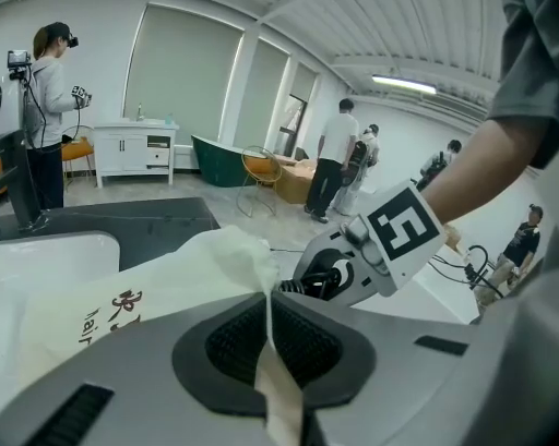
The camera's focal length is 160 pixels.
**Question:** How far away does point 244,196 sit from the point where this was shot (meters)? Just the number.
**Answer:** 2.34

**Question:** I'd like to know which is nearer the camera: point 200,204 or point 269,168.
**Answer:** point 200,204

**Question:** Checking: how far is point 284,218 from my camera right now (meters)? Just the number.
**Answer:** 2.15

**Question:** Compute the depth of point 151,107 in camera coordinates. (Unit: meters) Just the number.
**Answer:** 1.62

**Question:** Say whether point 180,185 is located less than 0.9 metres from the camera that shot this.
**Answer:** no

